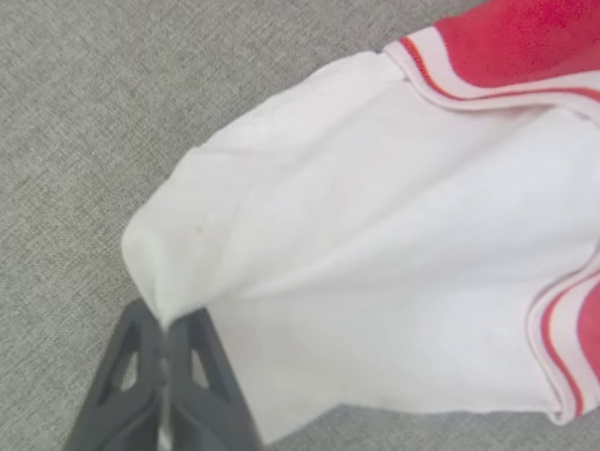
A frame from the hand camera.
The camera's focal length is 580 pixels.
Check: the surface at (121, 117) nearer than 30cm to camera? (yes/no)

Yes

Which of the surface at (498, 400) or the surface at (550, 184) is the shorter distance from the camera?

The surface at (550, 184)

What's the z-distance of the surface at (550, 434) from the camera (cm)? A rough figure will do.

18cm

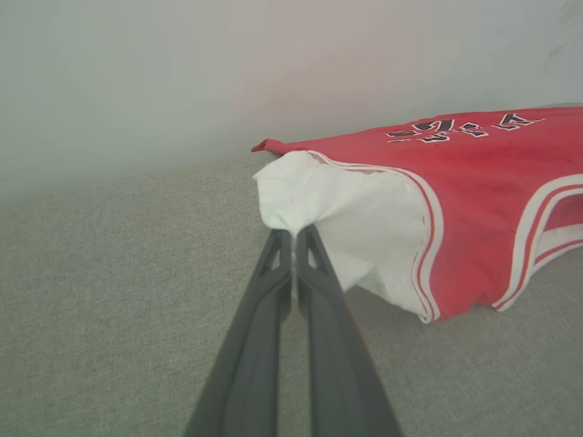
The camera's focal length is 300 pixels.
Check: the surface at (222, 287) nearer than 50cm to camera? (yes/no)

Yes

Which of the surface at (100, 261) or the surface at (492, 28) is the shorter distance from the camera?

The surface at (100, 261)

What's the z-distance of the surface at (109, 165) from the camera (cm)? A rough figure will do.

50cm

